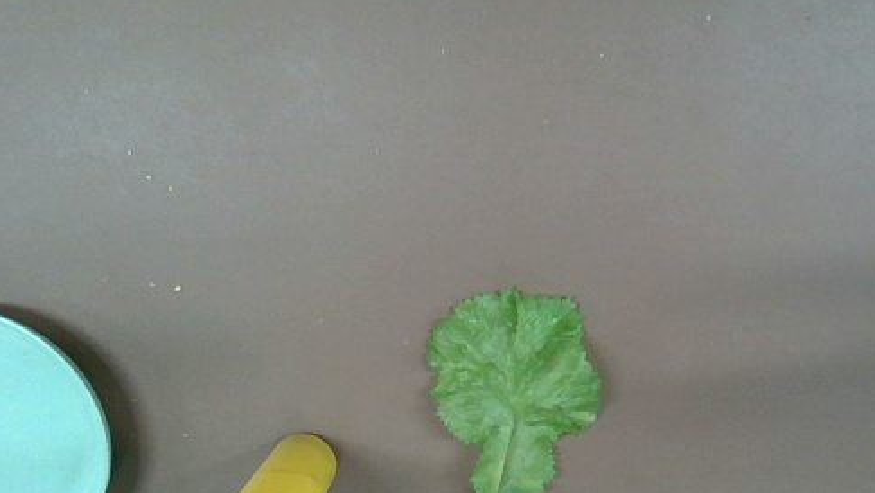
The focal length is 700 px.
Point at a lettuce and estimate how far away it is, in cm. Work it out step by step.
Pixel: (516, 387)
Edge pixels: (482, 294), (553, 480)
Span in pixels = √((553 − 482)² + (480 − 294)²) = 199 px
Actual span ≈ 14.6 cm
Distance from the camera = focal length × actual span / span in pixels = 700 × 14.6 / 199 = 51.4 cm
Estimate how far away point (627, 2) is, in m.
0.449
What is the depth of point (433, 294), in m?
0.484
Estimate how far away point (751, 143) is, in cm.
46.6
